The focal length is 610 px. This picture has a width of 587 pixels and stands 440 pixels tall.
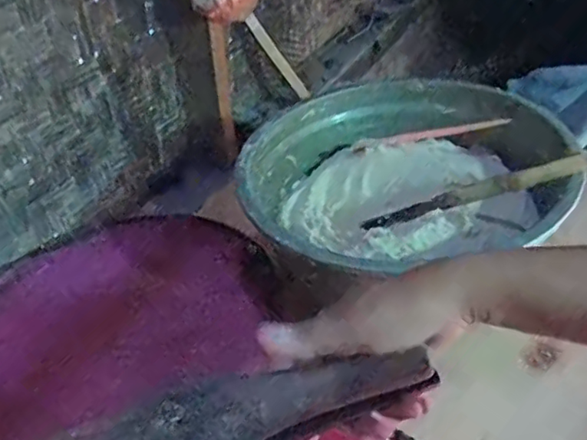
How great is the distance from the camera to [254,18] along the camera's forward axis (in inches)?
52.32

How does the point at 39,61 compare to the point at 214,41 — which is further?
the point at 214,41

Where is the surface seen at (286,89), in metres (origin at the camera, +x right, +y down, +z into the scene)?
(-0.016, -0.310, 1.453)

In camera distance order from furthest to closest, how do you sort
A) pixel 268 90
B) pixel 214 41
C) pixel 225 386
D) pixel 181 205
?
pixel 268 90 > pixel 181 205 > pixel 214 41 > pixel 225 386

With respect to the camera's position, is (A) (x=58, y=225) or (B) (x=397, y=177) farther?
(A) (x=58, y=225)

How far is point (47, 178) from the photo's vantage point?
3.322 ft

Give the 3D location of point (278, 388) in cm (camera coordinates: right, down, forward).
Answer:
(-0.9, 9.9, 35.2)

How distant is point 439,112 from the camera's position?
0.89 meters

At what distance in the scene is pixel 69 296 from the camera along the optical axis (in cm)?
85.5

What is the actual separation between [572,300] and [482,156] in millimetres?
515

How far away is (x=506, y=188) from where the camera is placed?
704 millimetres

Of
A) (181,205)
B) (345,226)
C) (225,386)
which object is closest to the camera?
(225,386)

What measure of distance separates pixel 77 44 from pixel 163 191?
13.62 inches

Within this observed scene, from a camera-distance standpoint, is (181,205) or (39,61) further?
(181,205)

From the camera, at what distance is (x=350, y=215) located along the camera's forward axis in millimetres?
813

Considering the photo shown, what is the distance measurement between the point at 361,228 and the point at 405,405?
397mm

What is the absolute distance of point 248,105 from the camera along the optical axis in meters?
1.45

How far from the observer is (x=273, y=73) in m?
1.42

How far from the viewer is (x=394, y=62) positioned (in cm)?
197.7

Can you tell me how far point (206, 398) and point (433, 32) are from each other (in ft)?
8.04

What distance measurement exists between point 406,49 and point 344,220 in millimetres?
2077

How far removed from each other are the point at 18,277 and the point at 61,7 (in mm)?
424

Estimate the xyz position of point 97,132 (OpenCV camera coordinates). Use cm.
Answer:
(-34.9, -15.4, 109.1)
